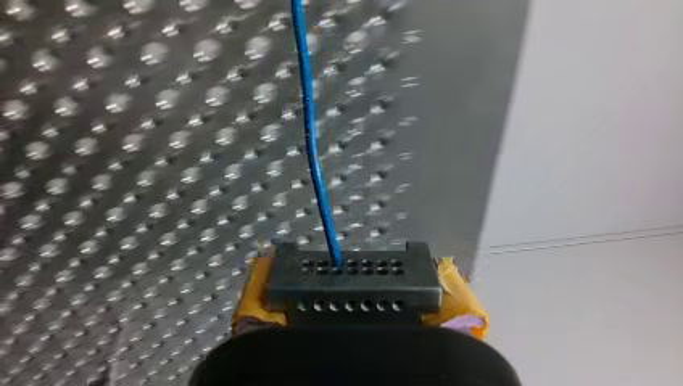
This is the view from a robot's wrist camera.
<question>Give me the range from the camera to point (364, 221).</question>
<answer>About 26.5 cm.</answer>
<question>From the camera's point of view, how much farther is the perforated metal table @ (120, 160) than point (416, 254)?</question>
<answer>About 9.5 cm.</answer>
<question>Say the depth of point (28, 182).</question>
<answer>About 22.2 cm.</answer>
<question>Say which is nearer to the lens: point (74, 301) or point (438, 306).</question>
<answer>Point (438, 306).</answer>
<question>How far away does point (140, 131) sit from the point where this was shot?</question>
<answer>About 21.2 cm.</answer>
